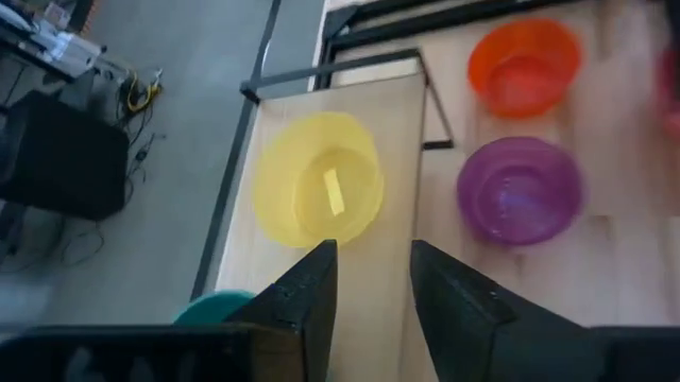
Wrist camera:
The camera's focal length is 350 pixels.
Which lateral direction should the end effector move to line up with the yellow bowl at x=320, y=179?
Answer:
left
To bring the small orange bowl at x=525, y=58 to the yellow bowl at x=320, y=179, is the motion to the right or to the left in the image?
Answer:
left
Relative to the teal bowl at x=210, y=308, is the gripper on the right or the left in this photo?
Answer:
right
